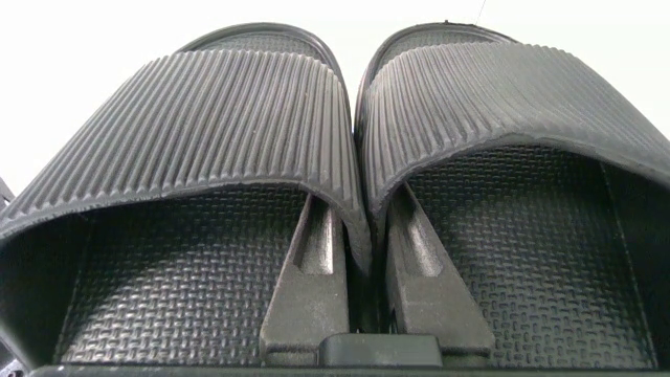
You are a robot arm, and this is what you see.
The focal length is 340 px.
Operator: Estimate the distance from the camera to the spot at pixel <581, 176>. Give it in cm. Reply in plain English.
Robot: Looks like 10.7 centimetres.
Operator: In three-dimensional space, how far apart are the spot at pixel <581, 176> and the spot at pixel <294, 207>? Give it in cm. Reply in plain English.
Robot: Around 9.0 centimetres, point to point.
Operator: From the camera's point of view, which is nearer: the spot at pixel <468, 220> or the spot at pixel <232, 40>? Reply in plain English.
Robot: The spot at pixel <468, 220> is closer to the camera.
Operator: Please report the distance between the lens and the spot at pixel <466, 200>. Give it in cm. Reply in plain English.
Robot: 10.2 centimetres from the camera.
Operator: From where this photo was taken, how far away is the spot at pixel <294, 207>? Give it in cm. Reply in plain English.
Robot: Somewhere near 9.6 centimetres.
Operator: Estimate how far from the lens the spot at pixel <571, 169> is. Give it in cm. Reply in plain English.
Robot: Approximately 10.7 centimetres.
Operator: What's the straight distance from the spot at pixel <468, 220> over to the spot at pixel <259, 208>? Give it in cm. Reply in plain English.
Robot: Straight line: 6.1 centimetres.
